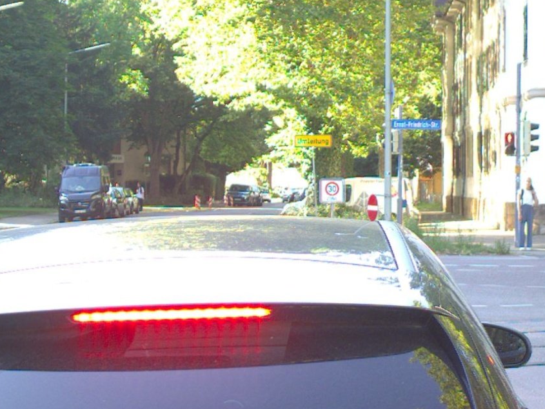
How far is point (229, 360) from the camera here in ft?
13.4

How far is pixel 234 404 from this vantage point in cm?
391

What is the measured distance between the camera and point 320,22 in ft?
207

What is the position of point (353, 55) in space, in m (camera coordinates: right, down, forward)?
(2.38, -4.37, 65.26)

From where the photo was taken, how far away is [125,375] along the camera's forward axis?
404cm

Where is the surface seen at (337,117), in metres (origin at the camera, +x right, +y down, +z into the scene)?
(1.99, -2.65, 67.45)

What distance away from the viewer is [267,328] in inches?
159

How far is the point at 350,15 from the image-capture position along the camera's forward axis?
2461 inches

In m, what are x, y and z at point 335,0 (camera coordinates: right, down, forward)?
(1.81, -5.81, 63.54)

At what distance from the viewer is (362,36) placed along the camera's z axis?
67.0 metres

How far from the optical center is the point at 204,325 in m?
3.97

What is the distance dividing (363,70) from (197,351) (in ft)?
201

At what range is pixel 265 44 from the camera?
74871mm

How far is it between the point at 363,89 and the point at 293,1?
470 cm
